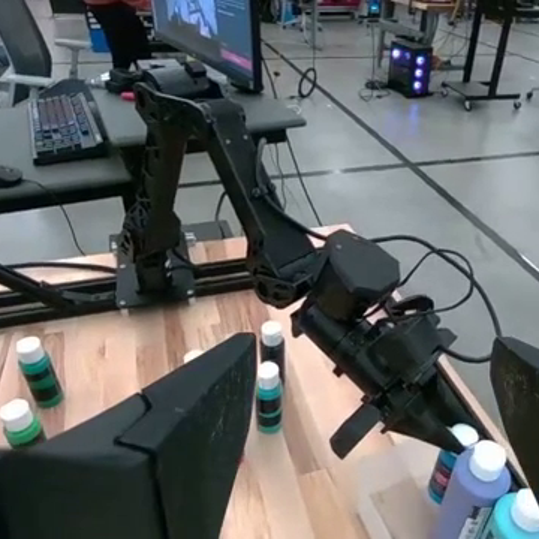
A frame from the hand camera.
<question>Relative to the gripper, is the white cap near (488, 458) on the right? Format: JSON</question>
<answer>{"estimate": true}</answer>
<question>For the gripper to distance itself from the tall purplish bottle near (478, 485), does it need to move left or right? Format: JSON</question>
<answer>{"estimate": "left"}</answer>
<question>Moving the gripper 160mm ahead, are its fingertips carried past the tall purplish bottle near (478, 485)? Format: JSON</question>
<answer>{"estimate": false}</answer>
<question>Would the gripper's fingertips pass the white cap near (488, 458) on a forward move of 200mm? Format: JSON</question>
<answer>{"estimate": false}</answer>
